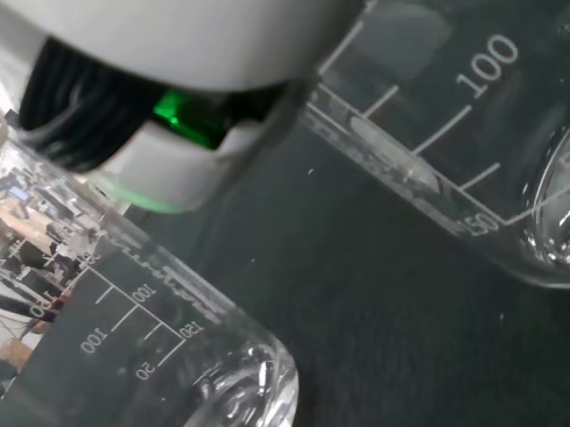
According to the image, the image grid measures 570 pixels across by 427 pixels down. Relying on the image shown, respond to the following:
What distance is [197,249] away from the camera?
13.51 inches

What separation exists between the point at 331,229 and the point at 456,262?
73 mm

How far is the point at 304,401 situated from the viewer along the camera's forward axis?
0.161 m

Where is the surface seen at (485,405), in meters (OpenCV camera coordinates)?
(0.032, 0.031, 0.116)

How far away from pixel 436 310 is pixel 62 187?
8.3 cm

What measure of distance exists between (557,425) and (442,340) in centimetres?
3.7

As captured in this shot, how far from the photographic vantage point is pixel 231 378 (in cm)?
18.8

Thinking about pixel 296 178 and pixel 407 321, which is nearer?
pixel 407 321

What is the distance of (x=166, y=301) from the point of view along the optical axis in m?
0.189

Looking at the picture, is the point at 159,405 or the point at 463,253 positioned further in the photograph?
the point at 159,405

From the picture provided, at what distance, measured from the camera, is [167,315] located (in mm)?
192

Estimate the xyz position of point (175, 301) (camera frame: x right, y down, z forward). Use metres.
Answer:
(-0.029, 0.023, 0.188)

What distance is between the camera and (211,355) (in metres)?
0.192

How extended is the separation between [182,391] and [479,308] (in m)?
0.092

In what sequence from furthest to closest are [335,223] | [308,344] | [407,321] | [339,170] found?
[339,170]
[335,223]
[308,344]
[407,321]

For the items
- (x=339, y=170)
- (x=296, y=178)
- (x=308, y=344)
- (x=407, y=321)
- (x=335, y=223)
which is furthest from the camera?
(x=296, y=178)

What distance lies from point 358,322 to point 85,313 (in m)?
0.074

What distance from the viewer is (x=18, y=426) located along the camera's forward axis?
0.557 feet

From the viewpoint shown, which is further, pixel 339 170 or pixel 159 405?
pixel 339 170

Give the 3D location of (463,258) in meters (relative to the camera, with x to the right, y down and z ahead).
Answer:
(0.038, 0.010, 0.151)

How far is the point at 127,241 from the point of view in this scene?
0.177m

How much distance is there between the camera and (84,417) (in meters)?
0.185

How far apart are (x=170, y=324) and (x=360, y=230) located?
0.059 m
